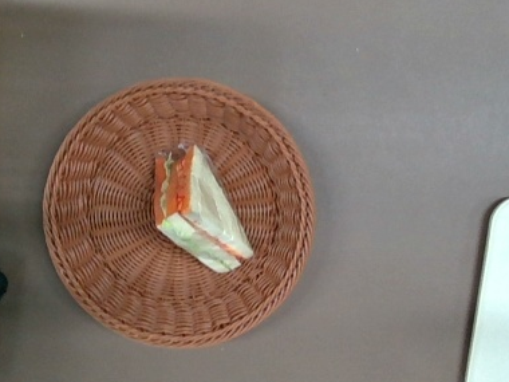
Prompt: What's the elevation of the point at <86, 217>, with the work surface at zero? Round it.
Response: approx. 2 cm

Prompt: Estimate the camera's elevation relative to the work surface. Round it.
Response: approx. 61 cm

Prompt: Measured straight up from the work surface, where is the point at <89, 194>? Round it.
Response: approx. 2 cm

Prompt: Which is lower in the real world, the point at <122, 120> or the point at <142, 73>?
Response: the point at <142, 73>

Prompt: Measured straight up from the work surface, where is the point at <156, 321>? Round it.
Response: approx. 4 cm

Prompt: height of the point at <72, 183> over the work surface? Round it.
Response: approx. 4 cm

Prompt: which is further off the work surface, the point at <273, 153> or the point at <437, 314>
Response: the point at <273, 153>

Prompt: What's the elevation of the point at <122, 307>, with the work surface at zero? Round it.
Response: approx. 4 cm

